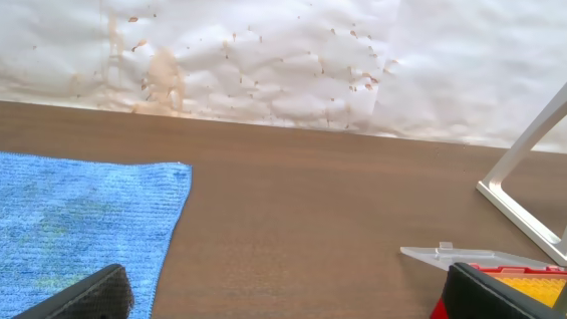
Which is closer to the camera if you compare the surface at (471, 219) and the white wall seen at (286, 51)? The surface at (471, 219)
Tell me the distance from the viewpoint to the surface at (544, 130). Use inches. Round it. Approximately 17 inches
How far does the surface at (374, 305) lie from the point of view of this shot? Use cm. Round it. Approximately 30 centimeters
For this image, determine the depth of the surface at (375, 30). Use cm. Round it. Approximately 57 centimeters
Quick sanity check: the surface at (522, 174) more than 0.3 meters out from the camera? Yes
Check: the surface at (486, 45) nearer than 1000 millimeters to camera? Yes
